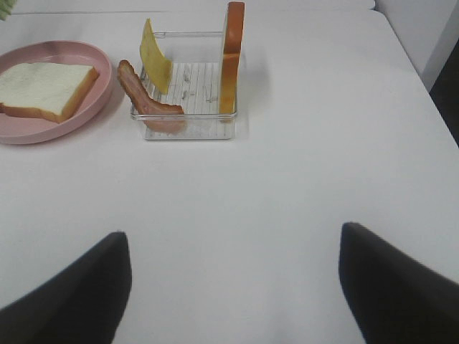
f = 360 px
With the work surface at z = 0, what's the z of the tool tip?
The drop is 23cm.
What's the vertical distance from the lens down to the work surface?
The camera is at 35cm.
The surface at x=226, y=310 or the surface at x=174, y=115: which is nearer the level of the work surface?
The surface at x=226, y=310 is lower.
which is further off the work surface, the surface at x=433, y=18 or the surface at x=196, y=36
It's the surface at x=433, y=18.
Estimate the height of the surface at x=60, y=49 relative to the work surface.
It's 2cm up.
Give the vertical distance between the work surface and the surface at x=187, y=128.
Its height is 2cm.
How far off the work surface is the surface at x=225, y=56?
It's 10cm up.
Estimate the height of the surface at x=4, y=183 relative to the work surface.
It's 0cm up.
